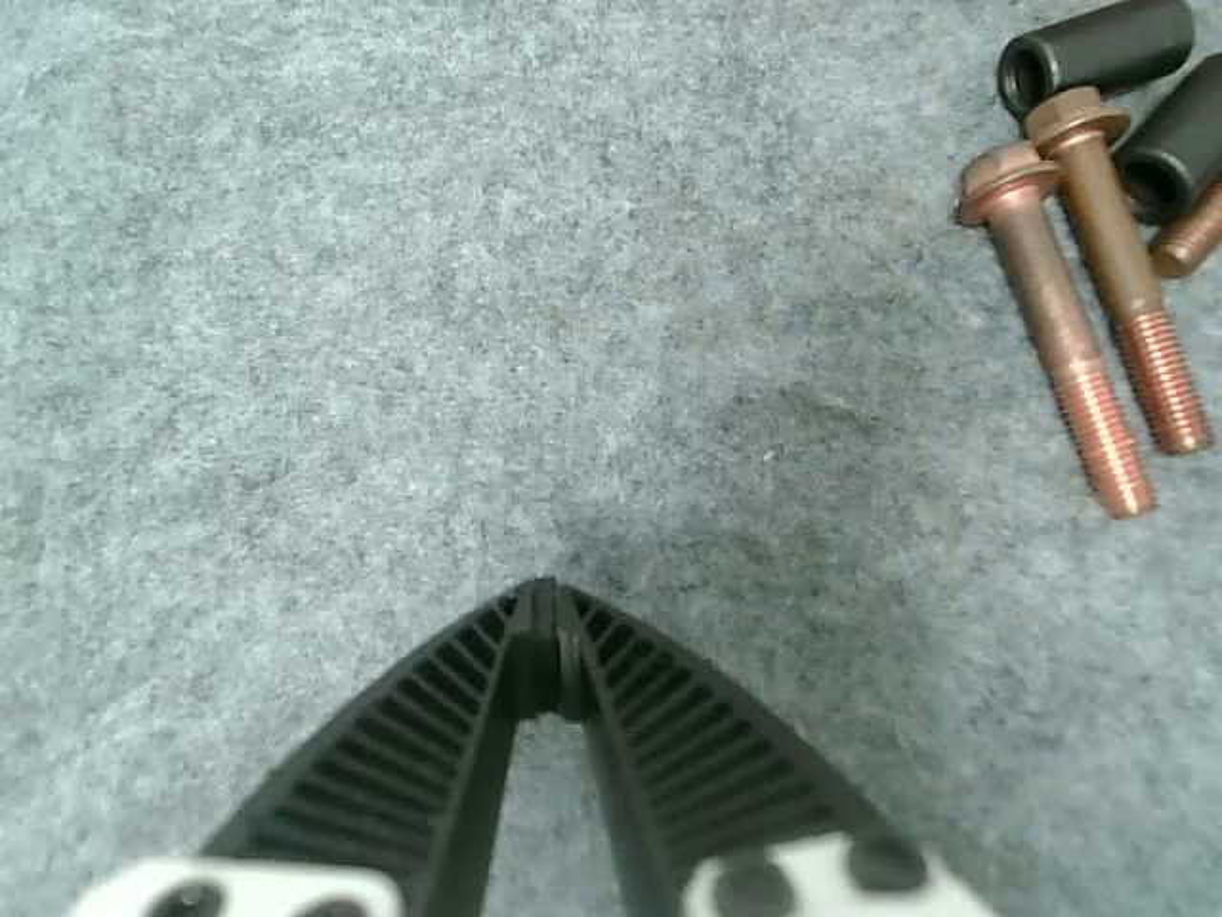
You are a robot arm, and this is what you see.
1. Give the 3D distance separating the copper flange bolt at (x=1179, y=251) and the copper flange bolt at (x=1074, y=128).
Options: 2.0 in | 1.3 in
1.3 in
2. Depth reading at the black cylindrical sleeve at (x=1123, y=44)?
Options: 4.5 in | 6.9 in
6.9 in
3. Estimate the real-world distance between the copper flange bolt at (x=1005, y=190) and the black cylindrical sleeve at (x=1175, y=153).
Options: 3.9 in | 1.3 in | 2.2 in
1.3 in
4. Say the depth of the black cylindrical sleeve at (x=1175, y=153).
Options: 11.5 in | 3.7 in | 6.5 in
6.5 in
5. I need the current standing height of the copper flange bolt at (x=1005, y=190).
0.6 in
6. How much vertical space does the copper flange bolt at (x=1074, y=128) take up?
0.7 in
